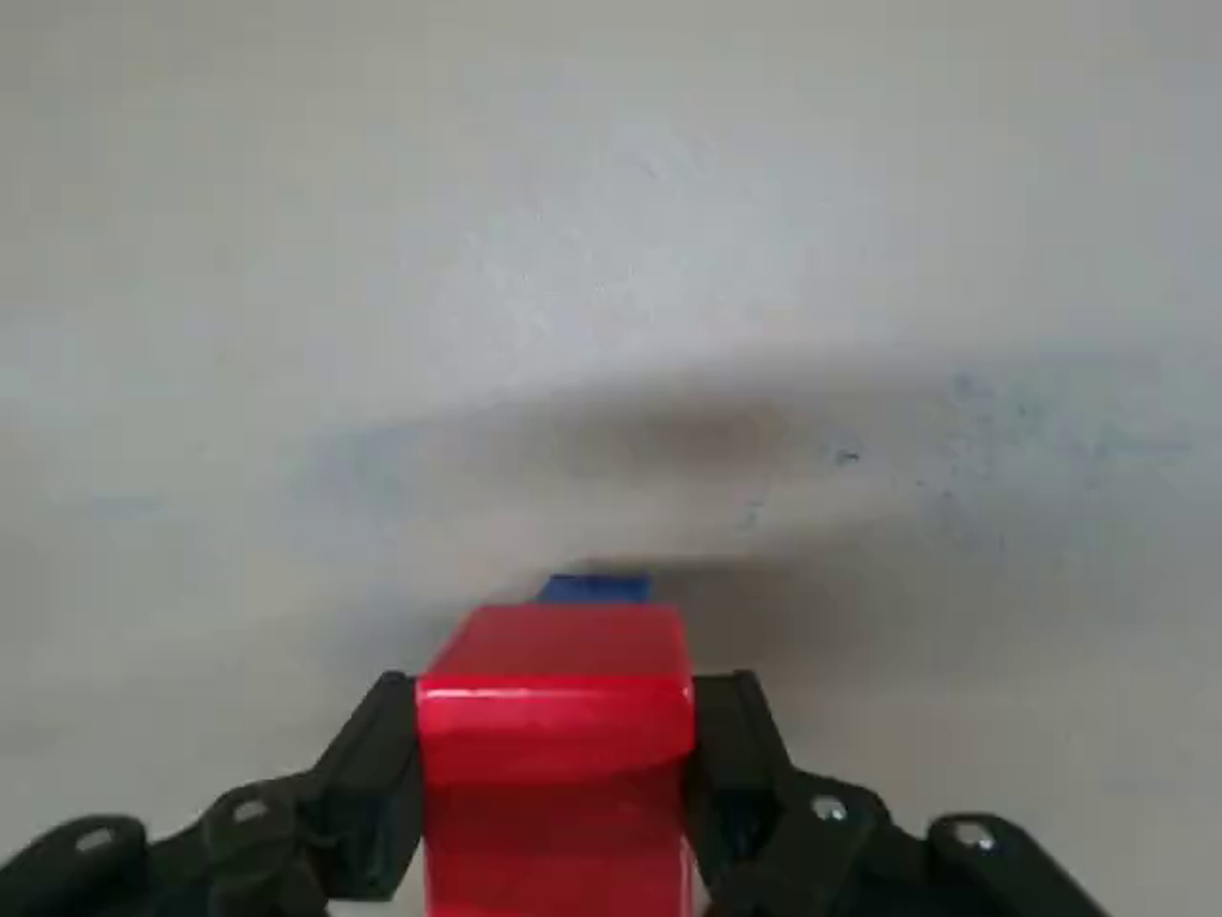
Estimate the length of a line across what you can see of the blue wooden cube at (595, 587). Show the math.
Actual span ≈ 3.2 cm
Opposite edges: (543, 587), (650, 587)
Span in pixels = 650 - 543 = 107 px
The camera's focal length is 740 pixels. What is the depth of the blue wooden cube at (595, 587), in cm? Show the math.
Depth = focal length × actual span / span in pixels = 740 × 3.2 / 107 = 22.1 cm
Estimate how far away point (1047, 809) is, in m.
0.234
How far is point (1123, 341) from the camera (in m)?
0.213
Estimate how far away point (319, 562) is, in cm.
23.9
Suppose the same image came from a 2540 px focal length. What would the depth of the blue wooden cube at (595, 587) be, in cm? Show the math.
Depth = focal length × actual span / span in pixels = 2540 × 3.2 / 107 = 76.0 cm
